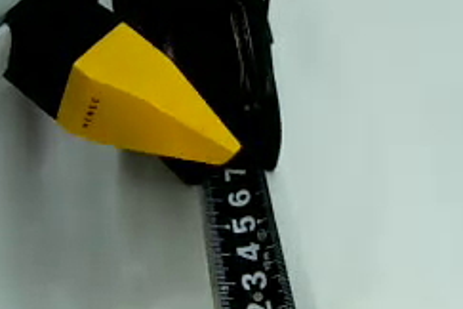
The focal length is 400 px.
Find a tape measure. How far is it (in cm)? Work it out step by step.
Pixel: (252, 287)
Edge pixels: (211, 281), (284, 265)
Apparent span = sqrt((284 - 211)^2 + (281 - 265)^2) = 75 px
Real span: about 2.3 cm
Distance = focal length * real span / apparent span = 400 * 2.3 / 75 = 12.3 cm
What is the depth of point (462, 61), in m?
0.177
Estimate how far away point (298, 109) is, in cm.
17.2
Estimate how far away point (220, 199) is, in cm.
14.0
